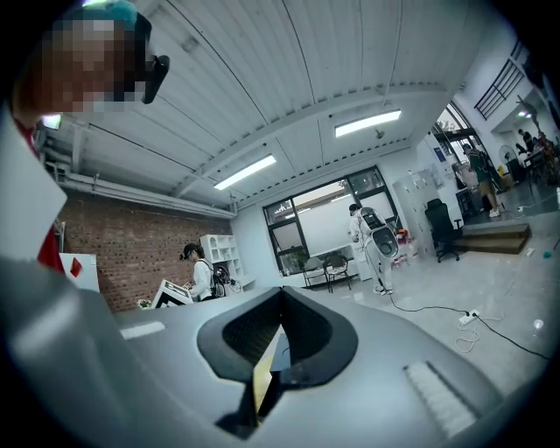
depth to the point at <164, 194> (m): 2.335
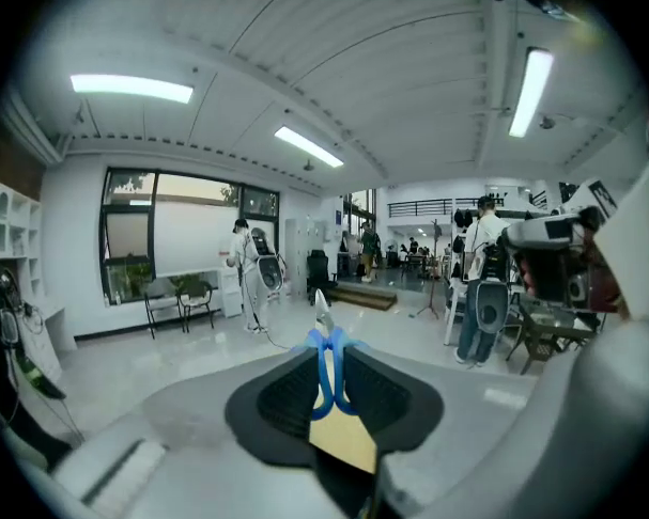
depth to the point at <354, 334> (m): 2.011
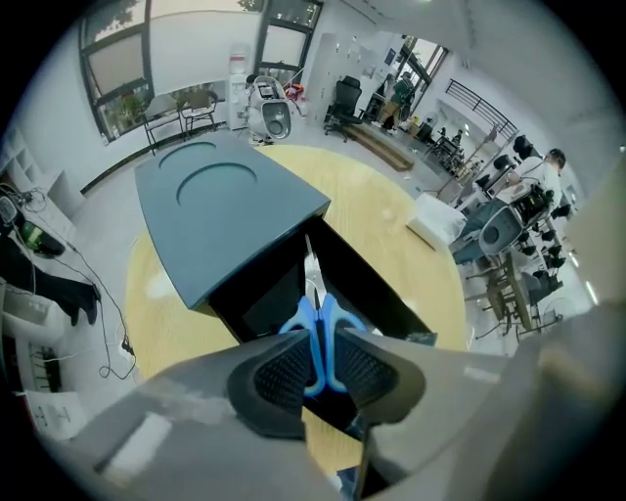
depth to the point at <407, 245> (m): 0.253
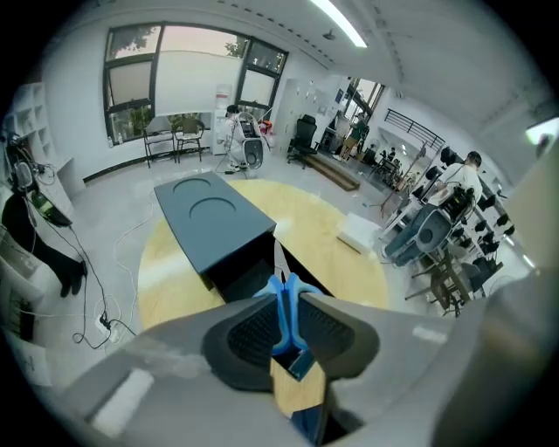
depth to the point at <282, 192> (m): 0.456
